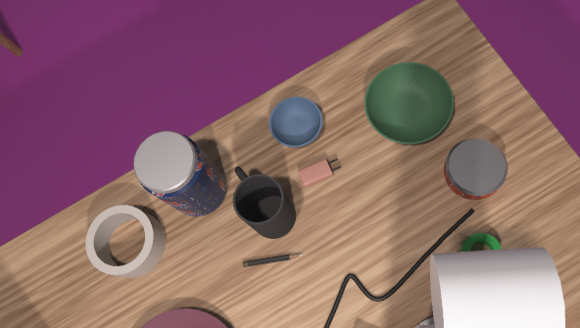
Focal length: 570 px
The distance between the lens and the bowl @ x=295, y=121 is 87.3 cm.
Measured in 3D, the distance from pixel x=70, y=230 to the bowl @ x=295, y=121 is 38.3 cm.
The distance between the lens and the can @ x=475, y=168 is 78.0 cm.
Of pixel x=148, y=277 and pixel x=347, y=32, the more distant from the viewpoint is pixel x=347, y=32.
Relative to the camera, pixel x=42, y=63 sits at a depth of 182.9 cm.
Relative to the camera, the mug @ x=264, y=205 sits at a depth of 84.3 cm.
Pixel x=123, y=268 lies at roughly 80.1 cm from the camera.
